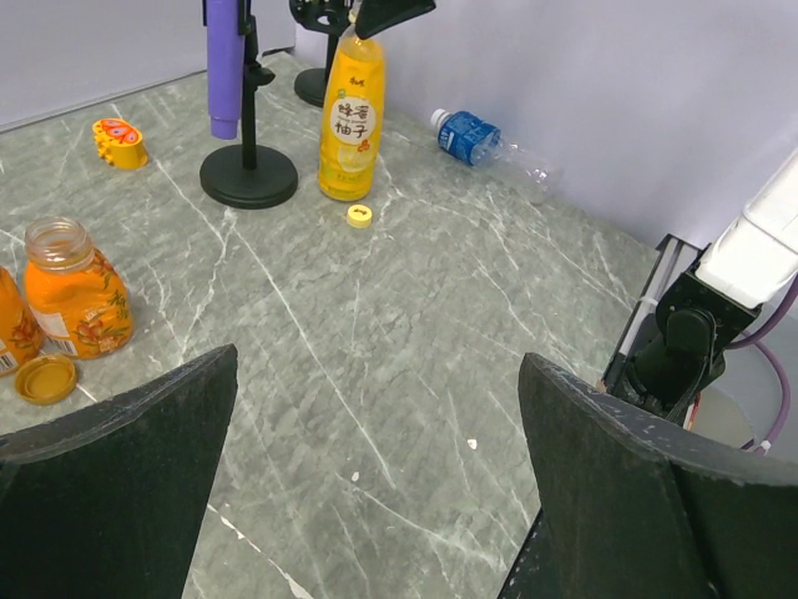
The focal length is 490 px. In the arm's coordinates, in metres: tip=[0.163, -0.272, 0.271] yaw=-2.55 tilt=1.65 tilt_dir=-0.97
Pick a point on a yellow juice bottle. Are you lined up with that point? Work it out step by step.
Yellow juice bottle: pixel (355, 87)
Going straight down, the gripper lands at: (313, 584)
Gap right in the picture ~ -0.023 m, after correcting for the viewing angle (in raw pixels, the point is right of the landing spot)
Gap up in the picture ~ 0.413 m
Picture right, in the arm's axes = (cos(yaw), sin(yaw)) = (cos(-2.55), sin(-2.55)) = (-0.830, -0.558)
Picture up, in the arm's axes = (-sin(yaw), cos(yaw)) = (0.558, -0.830)
Move = gap right * picture right + gap up * picture up = -0.023 * (-0.830, -0.558) + 0.413 * (0.558, -0.830) = (0.250, -0.330) m
New position = tip + move = (0.163, -0.272) + (0.250, -0.330) = (0.413, -0.602) m
Distance to move = sqrt(0.250**2 + (-0.330)**2) = 0.414 m
Lined up (within 0.02 m)? 0.414 >= 0.02, so no
